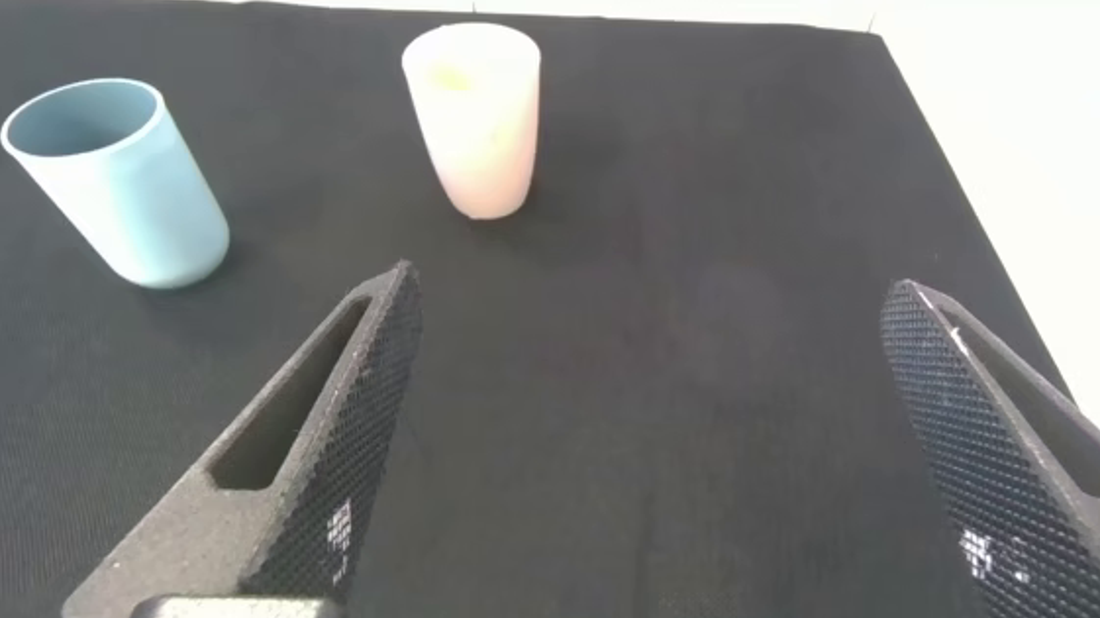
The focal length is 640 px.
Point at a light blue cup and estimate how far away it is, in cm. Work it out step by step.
Pixel: (91, 134)
Edges: (75, 224), (179, 132)
Apparent size = √((179 − 75)² + (224 − 132)²) = 139 px
Physical size ≈ 7.3 cm
Distance from the camera = focal length × physical size / apparent size = 640 × 7.3 / 139 = 33.6 cm
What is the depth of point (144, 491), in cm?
30.6
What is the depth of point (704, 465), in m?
0.336
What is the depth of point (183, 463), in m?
0.315
